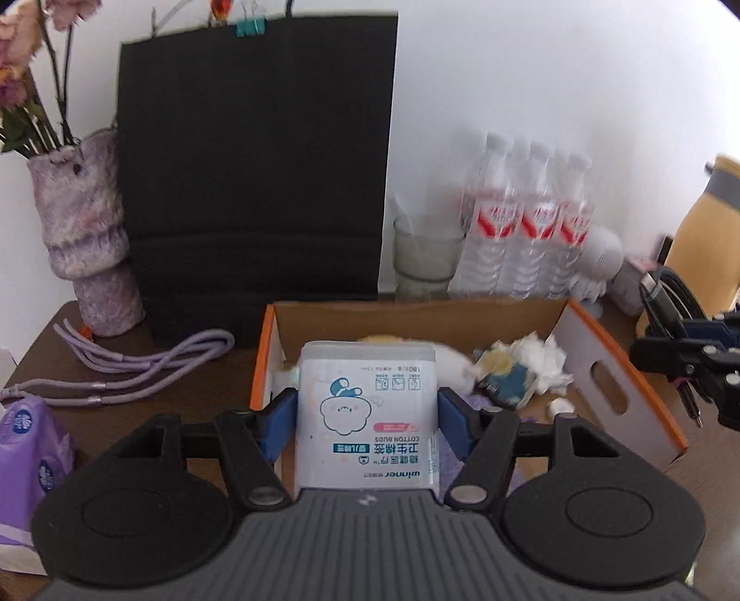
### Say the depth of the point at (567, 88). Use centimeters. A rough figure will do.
33 cm

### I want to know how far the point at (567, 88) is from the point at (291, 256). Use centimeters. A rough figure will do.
41 cm

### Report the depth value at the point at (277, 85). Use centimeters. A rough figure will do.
23 cm

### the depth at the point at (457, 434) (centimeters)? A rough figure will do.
11 cm

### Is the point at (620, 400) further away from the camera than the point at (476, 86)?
No

